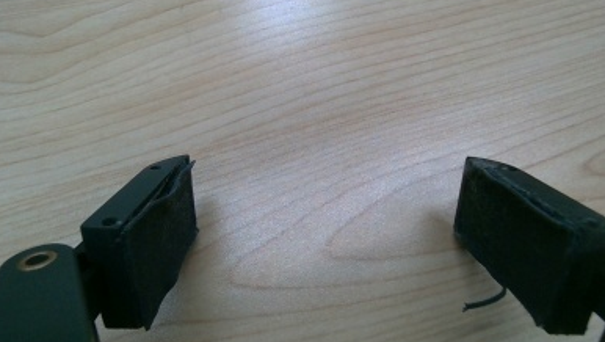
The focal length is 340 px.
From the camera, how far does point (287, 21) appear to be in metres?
0.147

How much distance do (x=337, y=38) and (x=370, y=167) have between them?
61 mm

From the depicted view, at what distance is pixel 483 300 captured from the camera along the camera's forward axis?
0.098 meters

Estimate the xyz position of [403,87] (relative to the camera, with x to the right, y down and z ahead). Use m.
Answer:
(0.039, -0.032, 0.132)

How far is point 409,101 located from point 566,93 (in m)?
0.061

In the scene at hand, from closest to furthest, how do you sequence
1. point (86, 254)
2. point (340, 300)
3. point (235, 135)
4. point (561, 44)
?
1. point (86, 254)
2. point (340, 300)
3. point (235, 135)
4. point (561, 44)

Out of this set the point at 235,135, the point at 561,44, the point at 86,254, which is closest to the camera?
the point at 86,254

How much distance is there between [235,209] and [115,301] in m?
0.048

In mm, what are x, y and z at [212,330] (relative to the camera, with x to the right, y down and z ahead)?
(-25, 44, 92)

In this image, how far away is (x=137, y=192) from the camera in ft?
0.234

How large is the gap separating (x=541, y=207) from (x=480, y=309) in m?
0.043

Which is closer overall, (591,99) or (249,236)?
(249,236)

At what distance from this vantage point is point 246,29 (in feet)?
0.473

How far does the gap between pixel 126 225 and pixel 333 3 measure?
13.3cm

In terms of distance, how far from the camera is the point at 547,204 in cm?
6.7

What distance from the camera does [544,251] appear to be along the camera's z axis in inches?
2.62

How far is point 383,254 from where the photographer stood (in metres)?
0.103

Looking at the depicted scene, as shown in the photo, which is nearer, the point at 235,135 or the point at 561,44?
the point at 235,135

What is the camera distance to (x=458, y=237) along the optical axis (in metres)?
0.106

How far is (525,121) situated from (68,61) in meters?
0.179

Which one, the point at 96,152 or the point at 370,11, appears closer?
the point at 96,152

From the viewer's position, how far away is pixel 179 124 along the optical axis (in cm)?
12.2

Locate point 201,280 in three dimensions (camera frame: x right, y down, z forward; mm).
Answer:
(-30, 32, 98)
